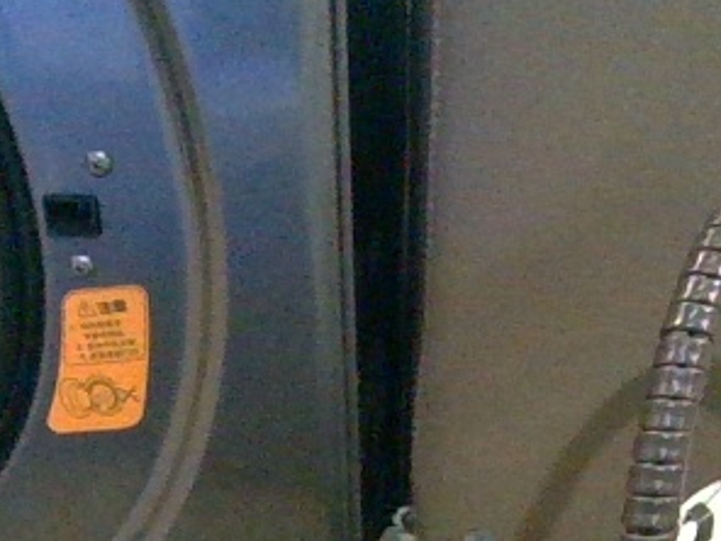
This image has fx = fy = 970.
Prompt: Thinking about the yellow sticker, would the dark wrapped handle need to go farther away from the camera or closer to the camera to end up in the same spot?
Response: farther

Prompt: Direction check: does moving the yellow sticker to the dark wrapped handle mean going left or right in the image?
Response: right

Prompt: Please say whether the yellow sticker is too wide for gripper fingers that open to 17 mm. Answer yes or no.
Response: Yes

